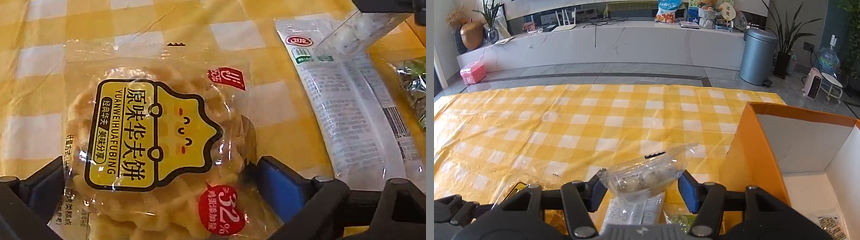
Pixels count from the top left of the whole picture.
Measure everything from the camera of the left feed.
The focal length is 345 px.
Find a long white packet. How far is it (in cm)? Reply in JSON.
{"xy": [344, 105], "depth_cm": 16.9}
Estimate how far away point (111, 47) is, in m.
0.207
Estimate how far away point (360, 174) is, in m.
0.140
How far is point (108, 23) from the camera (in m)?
0.222
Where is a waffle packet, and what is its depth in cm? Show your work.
Pixel: (155, 142)
Opposite edges: (64, 154), (255, 154)
Apparent size = 255 − 64 = 191 px
Physical size ≈ 7.5 cm
Depth = focal length × physical size / apparent size = 345 × 7.5 / 191 = 13.5 cm
